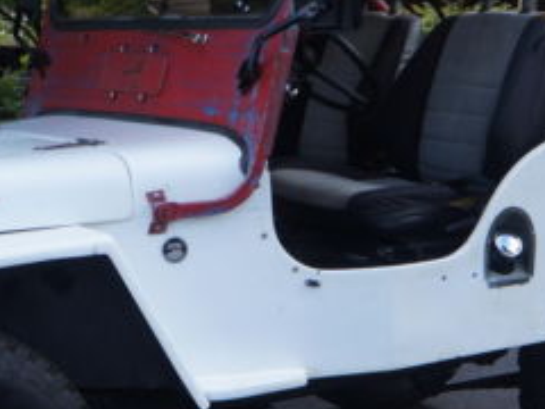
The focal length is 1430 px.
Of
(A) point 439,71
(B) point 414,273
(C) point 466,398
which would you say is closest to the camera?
(B) point 414,273

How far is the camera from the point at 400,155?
16.4ft

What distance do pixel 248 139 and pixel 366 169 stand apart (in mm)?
1184

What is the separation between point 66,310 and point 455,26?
1905 mm

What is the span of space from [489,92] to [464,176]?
0.29m

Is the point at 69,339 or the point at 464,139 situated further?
the point at 464,139

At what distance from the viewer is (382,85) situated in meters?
5.25

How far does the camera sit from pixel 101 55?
477 centimetres

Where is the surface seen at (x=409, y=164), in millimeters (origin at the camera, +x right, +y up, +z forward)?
(472, 136, 4956)

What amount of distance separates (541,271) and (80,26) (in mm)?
1788

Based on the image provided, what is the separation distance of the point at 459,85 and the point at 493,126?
23 centimetres

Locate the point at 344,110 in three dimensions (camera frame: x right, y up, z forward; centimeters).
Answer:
(26, 34, 516)

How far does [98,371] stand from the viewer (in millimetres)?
3782

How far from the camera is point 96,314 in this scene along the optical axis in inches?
147

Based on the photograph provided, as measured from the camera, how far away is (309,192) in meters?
4.51

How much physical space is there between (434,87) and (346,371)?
127 cm

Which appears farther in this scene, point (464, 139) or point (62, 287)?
point (464, 139)

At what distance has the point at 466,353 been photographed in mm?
4214

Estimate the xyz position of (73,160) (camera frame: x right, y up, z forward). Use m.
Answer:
(-0.52, 0.12, 3.70)

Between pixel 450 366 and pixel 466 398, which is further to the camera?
pixel 466 398

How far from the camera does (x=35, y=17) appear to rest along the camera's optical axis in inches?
203

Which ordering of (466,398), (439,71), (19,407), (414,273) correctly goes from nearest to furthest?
(19,407)
(414,273)
(439,71)
(466,398)

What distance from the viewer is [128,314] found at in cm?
373
